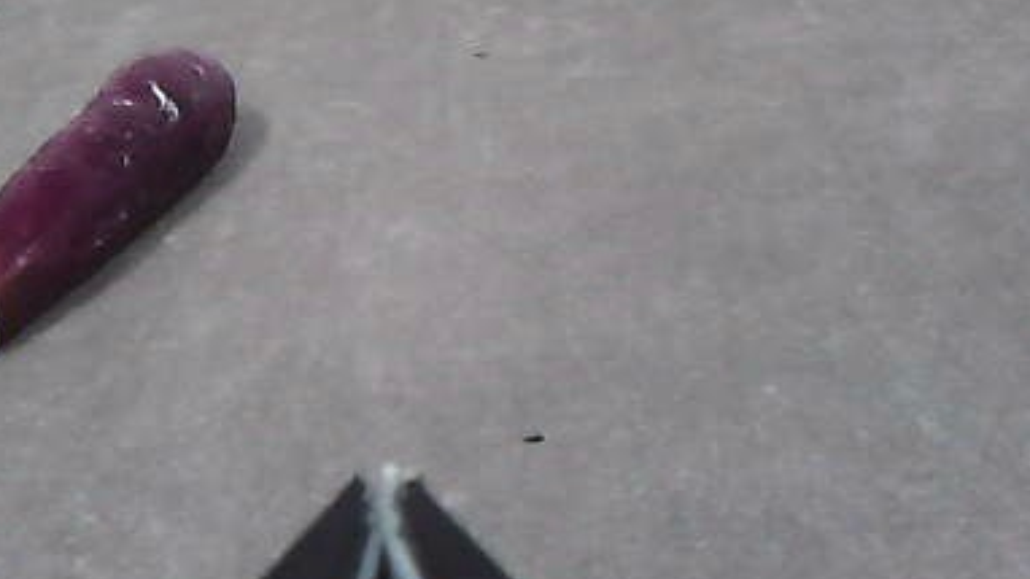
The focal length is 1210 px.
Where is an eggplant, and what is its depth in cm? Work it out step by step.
Pixel: (146, 138)
Endpoints: (8, 178), (97, 268)
Size in the image = sqrt((97 - 8)^2 + (268 - 178)^2) = 127 px
Real size ≈ 3.7 cm
Depth = focal length * real size / size in the image = 1210 * 3.7 / 127 = 35.3 cm
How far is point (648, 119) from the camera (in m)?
0.457
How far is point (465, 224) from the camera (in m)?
0.399
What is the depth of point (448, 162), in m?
0.436
